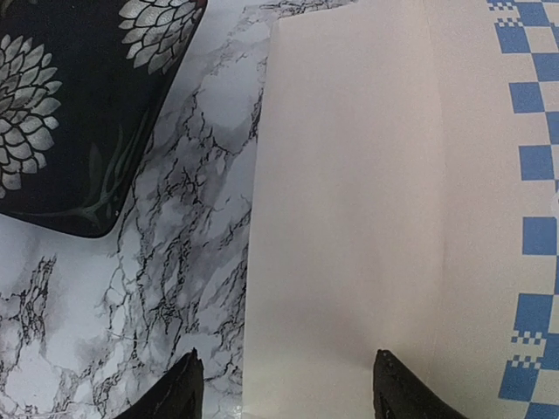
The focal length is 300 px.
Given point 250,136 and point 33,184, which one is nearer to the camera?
point 33,184

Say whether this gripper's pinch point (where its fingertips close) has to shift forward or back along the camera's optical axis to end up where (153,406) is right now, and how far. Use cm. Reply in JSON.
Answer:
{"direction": "back", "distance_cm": 3.4}

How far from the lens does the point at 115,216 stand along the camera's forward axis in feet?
0.479

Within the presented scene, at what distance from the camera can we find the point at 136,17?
0.164m

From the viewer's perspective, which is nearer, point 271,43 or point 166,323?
point 166,323

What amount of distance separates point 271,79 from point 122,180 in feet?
0.433

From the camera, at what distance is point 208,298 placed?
0.191m

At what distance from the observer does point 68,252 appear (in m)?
0.156

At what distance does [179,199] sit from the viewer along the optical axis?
187 mm

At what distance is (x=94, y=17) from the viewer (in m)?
0.153

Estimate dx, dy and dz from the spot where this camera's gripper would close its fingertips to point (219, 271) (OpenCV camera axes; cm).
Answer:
(-4.5, -1.5, 10.2)

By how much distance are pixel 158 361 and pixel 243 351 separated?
6.2 centimetres

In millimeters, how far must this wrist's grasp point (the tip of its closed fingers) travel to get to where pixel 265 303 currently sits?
101

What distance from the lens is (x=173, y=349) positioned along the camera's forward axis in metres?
0.179

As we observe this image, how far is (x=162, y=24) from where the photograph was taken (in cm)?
17.0

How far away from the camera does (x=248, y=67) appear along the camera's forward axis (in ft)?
0.683

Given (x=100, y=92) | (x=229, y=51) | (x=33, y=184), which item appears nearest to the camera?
(x=33, y=184)

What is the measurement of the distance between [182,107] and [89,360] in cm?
18.9

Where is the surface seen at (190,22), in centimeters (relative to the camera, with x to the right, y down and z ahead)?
(-6.5, -13.3, 16.6)

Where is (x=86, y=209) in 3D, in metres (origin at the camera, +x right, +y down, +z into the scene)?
(-0.116, -0.003, 0.146)

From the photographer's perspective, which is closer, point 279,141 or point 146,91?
point 146,91

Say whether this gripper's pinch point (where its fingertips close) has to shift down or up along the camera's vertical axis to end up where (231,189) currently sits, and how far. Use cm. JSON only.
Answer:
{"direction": "up", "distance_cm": 7.1}

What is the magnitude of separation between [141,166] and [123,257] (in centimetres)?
6.1

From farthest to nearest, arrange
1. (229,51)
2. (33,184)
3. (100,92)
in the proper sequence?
(229,51) → (100,92) → (33,184)

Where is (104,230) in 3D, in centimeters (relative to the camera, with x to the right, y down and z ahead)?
(-10.0, 0.8, 14.2)

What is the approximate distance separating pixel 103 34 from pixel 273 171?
164mm

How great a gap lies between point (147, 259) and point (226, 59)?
157 millimetres
